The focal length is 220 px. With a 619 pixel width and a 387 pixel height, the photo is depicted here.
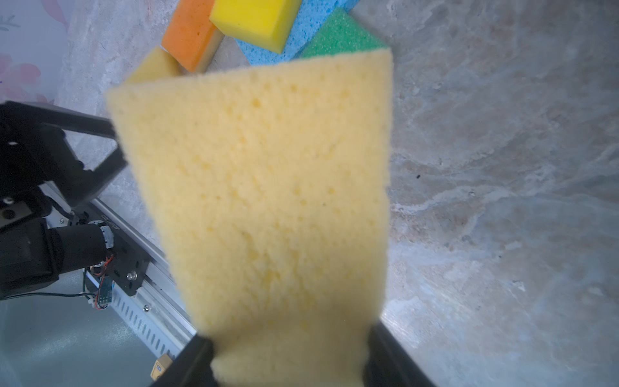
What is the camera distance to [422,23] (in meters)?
0.195

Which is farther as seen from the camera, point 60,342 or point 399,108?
point 60,342

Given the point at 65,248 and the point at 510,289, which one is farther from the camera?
the point at 65,248

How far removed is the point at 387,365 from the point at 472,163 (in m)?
0.187

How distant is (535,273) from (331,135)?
0.738ft

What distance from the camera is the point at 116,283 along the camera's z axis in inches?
13.49

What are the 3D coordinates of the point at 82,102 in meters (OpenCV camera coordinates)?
(-0.375, -0.154, 0.387)

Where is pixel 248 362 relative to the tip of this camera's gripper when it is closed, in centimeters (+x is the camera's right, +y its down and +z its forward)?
(-1.4, 0.4, -2.0)

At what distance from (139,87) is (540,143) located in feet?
0.838

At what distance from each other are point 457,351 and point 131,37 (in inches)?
21.73

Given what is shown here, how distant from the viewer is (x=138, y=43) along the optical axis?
0.331 m

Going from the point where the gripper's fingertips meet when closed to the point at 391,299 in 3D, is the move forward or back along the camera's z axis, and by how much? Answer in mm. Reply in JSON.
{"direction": "forward", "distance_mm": 112}

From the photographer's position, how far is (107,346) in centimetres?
36.3

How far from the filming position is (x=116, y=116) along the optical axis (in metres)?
0.050

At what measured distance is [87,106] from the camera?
0.382m

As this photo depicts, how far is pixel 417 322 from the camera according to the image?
0.199 meters

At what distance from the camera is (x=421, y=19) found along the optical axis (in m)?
0.195

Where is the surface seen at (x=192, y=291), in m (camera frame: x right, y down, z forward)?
(-0.030, 0.027, 0.065)

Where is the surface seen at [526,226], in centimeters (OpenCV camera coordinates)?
(18.4, 2.4, 17.1)

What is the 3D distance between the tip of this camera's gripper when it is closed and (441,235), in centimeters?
16.5

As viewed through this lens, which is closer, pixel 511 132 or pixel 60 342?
pixel 511 132

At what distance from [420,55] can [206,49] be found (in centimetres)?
23.8

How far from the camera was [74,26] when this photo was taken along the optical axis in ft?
1.289

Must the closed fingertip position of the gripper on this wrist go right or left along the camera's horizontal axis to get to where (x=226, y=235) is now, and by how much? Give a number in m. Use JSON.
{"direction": "left", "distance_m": 0.017}

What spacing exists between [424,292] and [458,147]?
124 millimetres

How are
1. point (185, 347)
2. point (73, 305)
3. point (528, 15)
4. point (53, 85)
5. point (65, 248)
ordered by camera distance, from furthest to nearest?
point (53, 85) → point (73, 305) → point (65, 248) → point (528, 15) → point (185, 347)

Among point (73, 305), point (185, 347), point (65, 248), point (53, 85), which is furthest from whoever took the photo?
point (53, 85)
